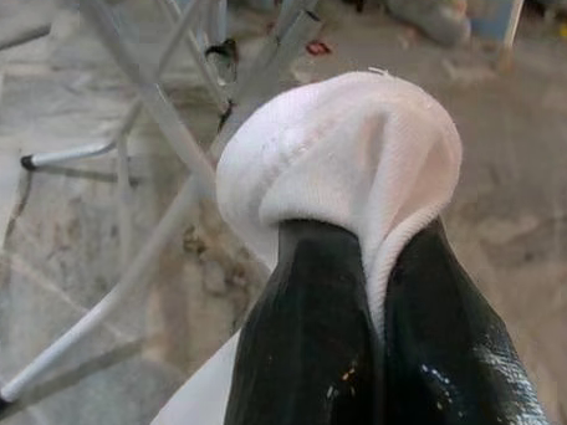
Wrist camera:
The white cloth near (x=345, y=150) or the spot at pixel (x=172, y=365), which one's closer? the white cloth near (x=345, y=150)
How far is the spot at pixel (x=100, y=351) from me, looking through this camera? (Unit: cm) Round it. approximately 83 centimeters
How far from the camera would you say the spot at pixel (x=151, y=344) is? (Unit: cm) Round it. approximately 85 centimeters
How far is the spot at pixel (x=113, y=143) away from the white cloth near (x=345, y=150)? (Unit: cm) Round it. approximately 99 centimeters
